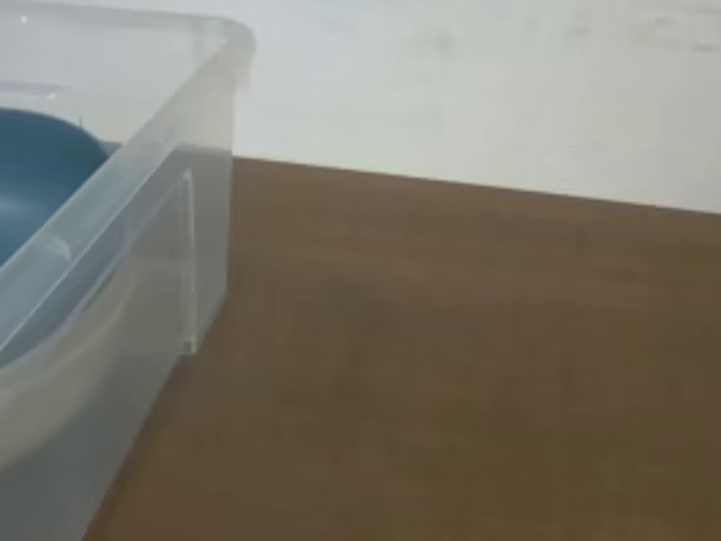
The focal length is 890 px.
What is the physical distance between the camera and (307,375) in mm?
423

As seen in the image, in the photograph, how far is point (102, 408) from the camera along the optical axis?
327 mm

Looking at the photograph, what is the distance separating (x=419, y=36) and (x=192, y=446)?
331 millimetres

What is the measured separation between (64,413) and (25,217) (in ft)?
0.532

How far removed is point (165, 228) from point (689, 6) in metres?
0.369

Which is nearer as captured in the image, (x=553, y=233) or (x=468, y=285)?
(x=468, y=285)

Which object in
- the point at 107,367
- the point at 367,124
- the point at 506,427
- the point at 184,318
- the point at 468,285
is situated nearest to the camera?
the point at 107,367

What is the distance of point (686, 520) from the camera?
33.9 centimetres

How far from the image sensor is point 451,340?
1.478 feet

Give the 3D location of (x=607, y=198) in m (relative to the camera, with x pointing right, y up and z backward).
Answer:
(0.175, 0.051, -0.609)

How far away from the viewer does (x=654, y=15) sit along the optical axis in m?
0.548

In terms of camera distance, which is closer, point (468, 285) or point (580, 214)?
point (468, 285)

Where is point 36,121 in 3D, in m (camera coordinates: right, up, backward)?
(-0.143, 0.067, -0.419)

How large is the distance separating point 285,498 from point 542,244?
26.3cm

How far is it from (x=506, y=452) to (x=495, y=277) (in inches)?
6.05

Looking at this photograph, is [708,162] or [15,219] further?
[708,162]

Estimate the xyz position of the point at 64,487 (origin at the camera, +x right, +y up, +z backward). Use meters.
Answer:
(-0.096, -0.071, -0.304)

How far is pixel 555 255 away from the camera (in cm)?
53.5

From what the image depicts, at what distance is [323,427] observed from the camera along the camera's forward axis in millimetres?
389

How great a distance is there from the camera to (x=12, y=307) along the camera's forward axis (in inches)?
8.57

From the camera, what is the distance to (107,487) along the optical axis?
35.3 cm

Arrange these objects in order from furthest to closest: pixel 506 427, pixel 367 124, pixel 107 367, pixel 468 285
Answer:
pixel 367 124 → pixel 468 285 → pixel 506 427 → pixel 107 367

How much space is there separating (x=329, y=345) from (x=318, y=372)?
0.022 m
